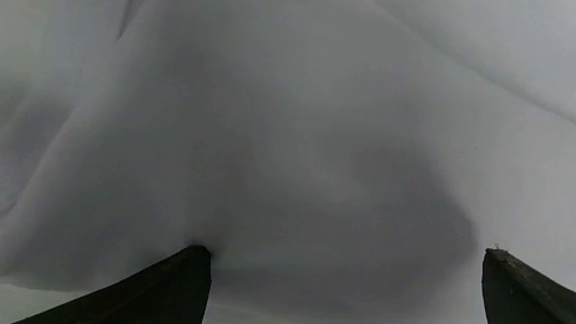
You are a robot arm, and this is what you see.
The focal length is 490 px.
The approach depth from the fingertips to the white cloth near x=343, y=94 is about two centimetres.
